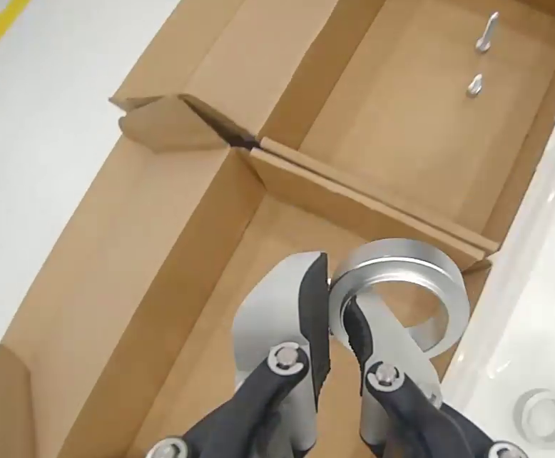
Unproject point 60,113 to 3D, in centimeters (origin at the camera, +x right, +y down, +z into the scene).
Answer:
(-74.8, -39.3, 135.8)

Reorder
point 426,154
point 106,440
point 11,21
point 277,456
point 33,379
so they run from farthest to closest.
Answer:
point 11,21 > point 33,379 > point 426,154 > point 106,440 > point 277,456

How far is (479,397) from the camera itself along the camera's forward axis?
0.256m

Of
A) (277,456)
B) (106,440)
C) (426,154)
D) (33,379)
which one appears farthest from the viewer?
(33,379)

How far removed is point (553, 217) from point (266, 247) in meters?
0.281

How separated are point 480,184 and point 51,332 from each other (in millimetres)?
498

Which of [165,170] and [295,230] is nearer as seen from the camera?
[295,230]

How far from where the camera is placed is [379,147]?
1.149 ft

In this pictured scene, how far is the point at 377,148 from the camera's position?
1.148 feet

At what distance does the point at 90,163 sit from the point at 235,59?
1.038m

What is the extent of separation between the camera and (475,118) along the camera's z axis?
1.110 ft

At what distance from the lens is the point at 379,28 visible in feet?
1.294

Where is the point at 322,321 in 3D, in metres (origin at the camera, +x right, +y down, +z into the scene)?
(0.014, 0.030, 0.107)

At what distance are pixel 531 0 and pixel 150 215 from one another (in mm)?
465

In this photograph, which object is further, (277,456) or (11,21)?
(11,21)

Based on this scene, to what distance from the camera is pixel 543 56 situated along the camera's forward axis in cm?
34.2

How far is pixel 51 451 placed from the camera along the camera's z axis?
265 mm

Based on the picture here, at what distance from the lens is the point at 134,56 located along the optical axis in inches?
54.45

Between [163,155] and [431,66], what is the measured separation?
315mm

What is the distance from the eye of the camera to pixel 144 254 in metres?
0.319

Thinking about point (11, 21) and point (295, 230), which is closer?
point (295, 230)

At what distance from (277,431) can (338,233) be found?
10.27 inches

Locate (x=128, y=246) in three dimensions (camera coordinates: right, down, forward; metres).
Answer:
(-0.142, 0.018, 0.354)
